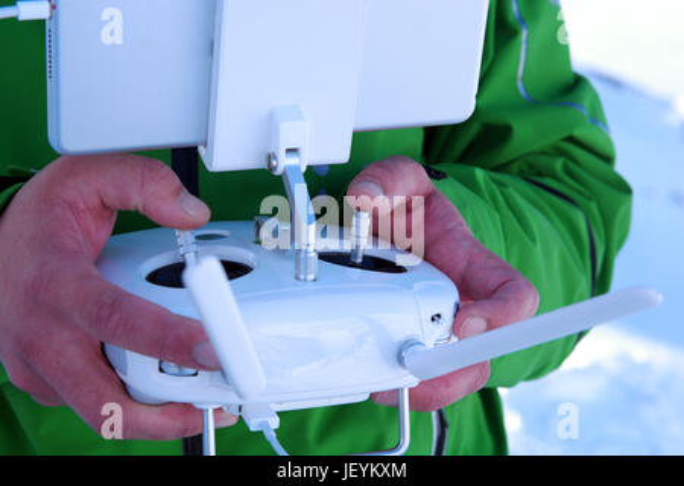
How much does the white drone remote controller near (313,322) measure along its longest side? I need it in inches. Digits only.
10.3
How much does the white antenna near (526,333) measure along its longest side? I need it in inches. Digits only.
4.4
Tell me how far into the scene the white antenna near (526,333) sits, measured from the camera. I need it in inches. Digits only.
21.6
